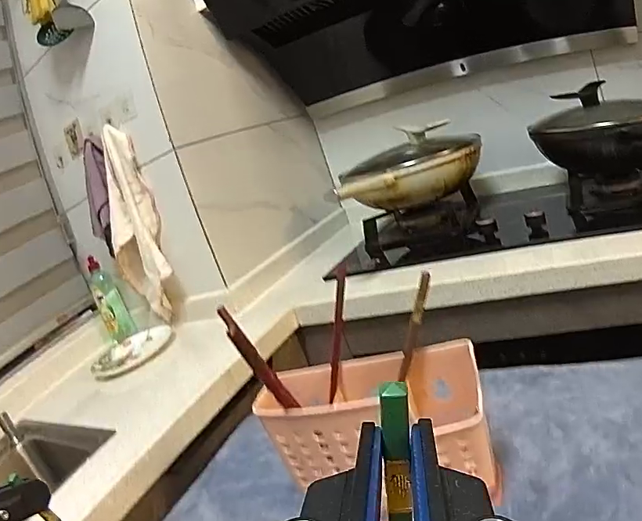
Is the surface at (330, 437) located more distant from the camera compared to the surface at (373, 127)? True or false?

False

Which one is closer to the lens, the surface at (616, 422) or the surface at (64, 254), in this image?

surface at (616, 422)

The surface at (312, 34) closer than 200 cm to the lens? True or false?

True

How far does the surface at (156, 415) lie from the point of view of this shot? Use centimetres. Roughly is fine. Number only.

66

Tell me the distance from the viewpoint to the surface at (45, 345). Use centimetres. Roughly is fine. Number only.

106

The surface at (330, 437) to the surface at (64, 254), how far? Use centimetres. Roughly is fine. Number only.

104

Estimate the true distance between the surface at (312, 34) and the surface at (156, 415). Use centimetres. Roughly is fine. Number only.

93

